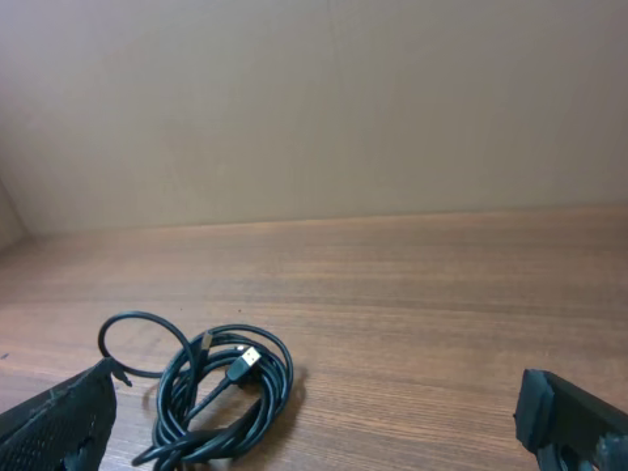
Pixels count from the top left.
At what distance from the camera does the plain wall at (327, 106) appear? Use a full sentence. From the look of it, the plain wall at (327, 106) is 61.1cm from the camera.
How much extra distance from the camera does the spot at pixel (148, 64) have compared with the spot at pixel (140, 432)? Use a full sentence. The spot at pixel (148, 64) is more remote from the camera than the spot at pixel (140, 432) by 32.5cm.
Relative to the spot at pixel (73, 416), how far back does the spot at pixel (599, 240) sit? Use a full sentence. Taking the spot at pixel (73, 416) as the reference, the spot at pixel (599, 240) is farther away by 38.2cm.
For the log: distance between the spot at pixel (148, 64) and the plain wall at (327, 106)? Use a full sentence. The vector from the spot at pixel (148, 64) to the plain wall at (327, 106) has a length of 30.7cm.
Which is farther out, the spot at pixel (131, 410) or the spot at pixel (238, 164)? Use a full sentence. Of the two, the spot at pixel (131, 410) and the spot at pixel (238, 164), the farther is the spot at pixel (238, 164).
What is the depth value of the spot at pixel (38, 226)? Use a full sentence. The camera depth at the spot at pixel (38, 226) is 97.4cm.
